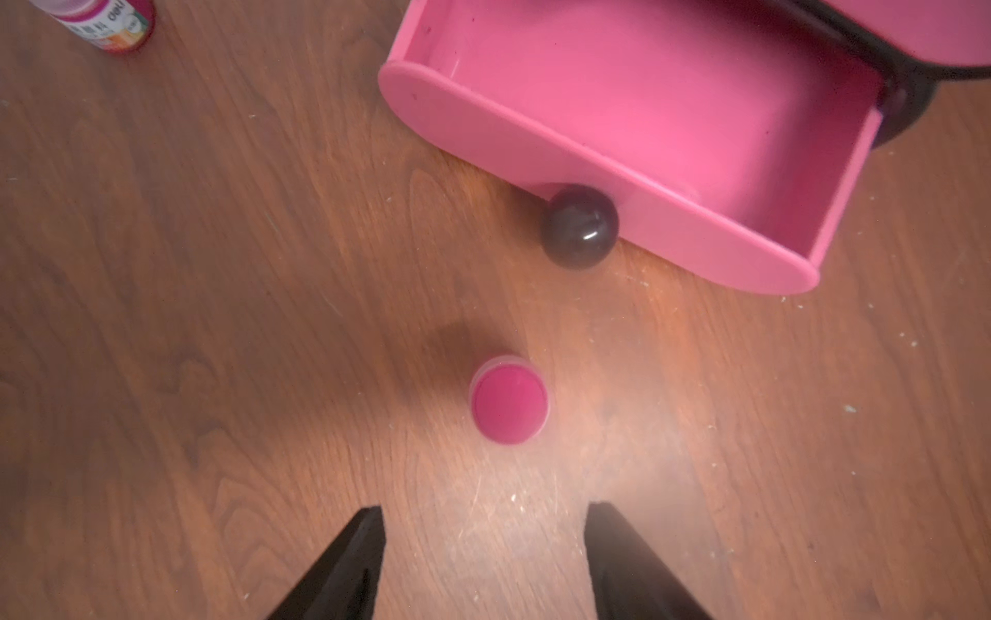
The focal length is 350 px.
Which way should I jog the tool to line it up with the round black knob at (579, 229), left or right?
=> right
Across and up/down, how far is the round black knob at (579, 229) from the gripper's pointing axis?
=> 35 mm to the right, 55 mm up
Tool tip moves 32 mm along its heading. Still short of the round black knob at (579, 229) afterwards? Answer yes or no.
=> yes
